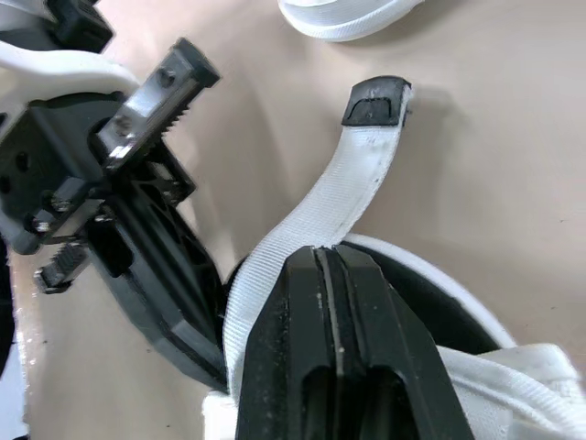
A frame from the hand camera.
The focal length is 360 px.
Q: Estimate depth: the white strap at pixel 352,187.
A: 11.3 centimetres, roughly.
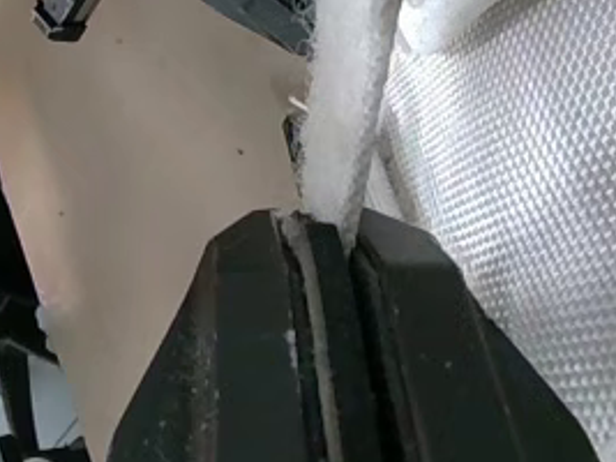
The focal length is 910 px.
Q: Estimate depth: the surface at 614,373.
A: 11.0 centimetres, roughly.
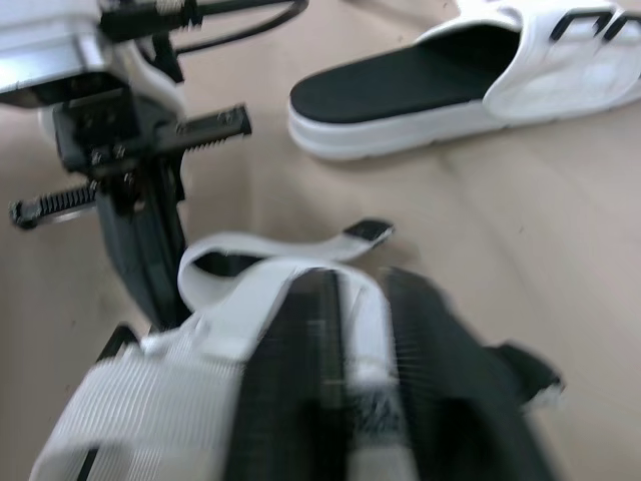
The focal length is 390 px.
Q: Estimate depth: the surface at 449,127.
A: 23.3 centimetres, roughly.
